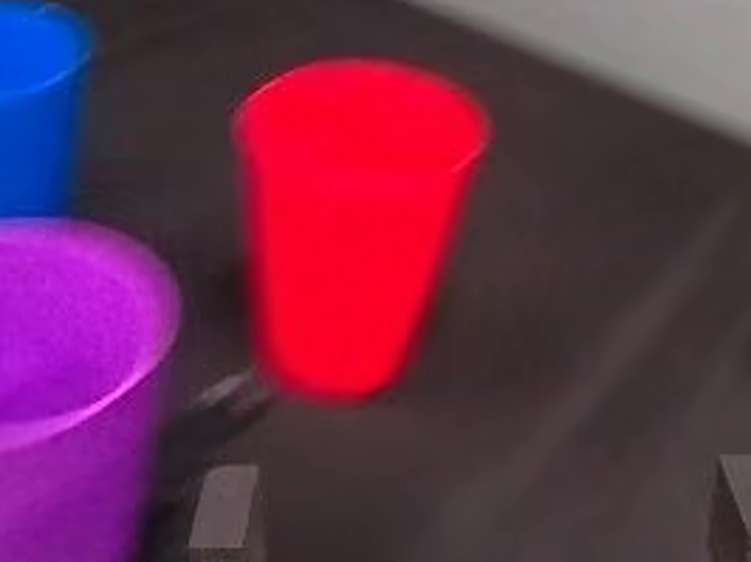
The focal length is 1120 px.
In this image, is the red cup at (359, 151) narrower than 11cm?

yes

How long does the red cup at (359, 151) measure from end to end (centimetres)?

9.8cm

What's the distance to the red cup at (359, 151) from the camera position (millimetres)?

341mm

